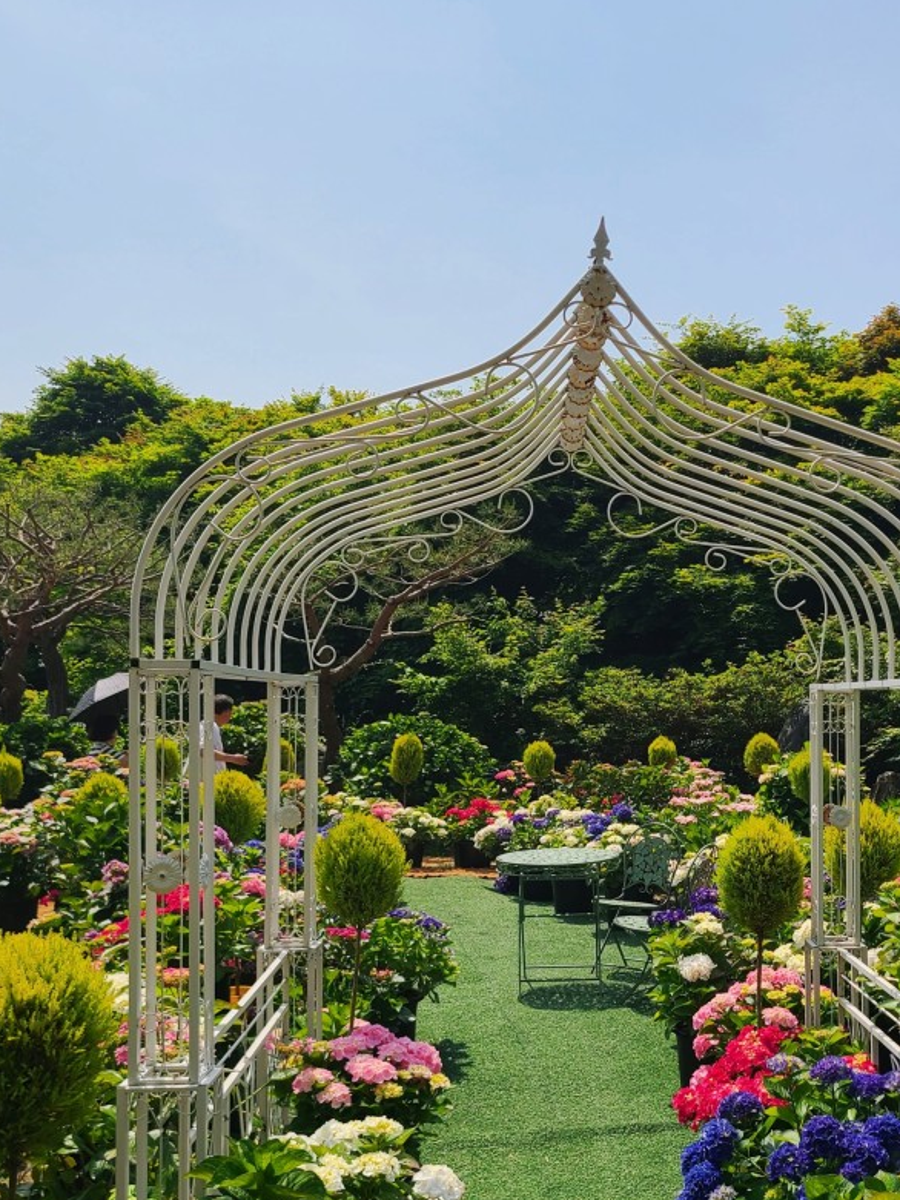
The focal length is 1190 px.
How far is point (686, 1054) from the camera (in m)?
5.69
